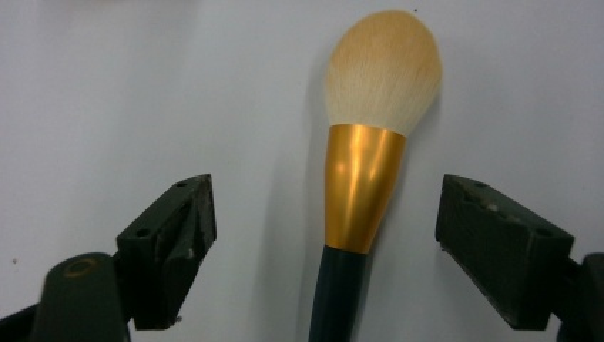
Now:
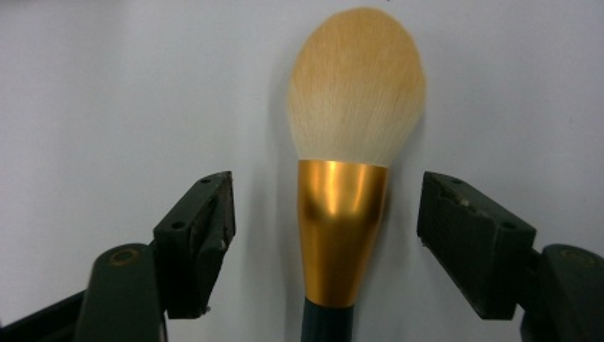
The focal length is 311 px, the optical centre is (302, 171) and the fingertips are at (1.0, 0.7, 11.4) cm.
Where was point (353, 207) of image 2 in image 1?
[373, 166]
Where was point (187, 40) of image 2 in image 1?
[243, 34]
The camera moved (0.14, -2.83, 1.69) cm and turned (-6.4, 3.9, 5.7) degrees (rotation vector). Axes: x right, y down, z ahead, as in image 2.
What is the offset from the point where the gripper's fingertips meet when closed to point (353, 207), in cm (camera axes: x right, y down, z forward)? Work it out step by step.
Same point in image 1: (373, 166)
Lens distortion: small
Corrected for the turn = (373, 166) rotated by (6.4, -3.9, -5.7) degrees = (349, 125)
Disparity in y = 125 - 207 = -82 px
Pixels from centre = 125 - 171 = -46 px
Depth = (focal length · move down - pixels from centre · move ahead) / disparity = (311 · (-2.83) - (-46) · 1.69) / (-82) = (-880.13 - (-77.74)) / (-82) = -802.39 / (-82) = 9.8 cm
Right of the camera = (x - centre x) · depth / focal length = (353 - 302) · 9.8 / 311 = 1.6 cm
Down from the camera = (y - centre y) · depth / focal length = (207 - 171) · 9.8 / 311 = 1.1 cm
From the fingertips = (right, down, depth) - fingertips = (1.6, 1.1, 9.8) - (1.0, 0.7, 11.4) = (0.6, 0.4, -1.6) cm
Between the fingers? yes
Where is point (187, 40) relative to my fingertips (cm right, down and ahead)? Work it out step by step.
Same point in image 1: (243, 34)
Lens distortion: small
Corrected for the turn = (243, 34) rotated by (6.4, -3.9, -5.7) degrees = (200, -4)
Disparity in y = -4 - 40 = -44 px
Pixels from centre = -4 - 171 = -175 px
Depth = (focal length · move down - pixels from centre · move ahead) / disparity = (311 · (-2.83) - (-175) · 1.69) / (-44) = (-880.13 - (-295.75)) / (-44) = -584.38 / (-44) = 13.3 cm
Right of the camera = (x - centre x) · depth / focal length = (187 - 302) · 13.3 / 311 = -4.9 cm
Down from the camera = (y - centre y) · depth / focal length = (40 - 171) · 13.3 / 311 = -5.6 cm
From the fingertips = (right, down, depth) - fingertips = (-4.9, -5.6, 13.3) - (1.0, 0.7, 11.4) = (-5.9, -6.3, 1.9) cm
Between the fingers? no
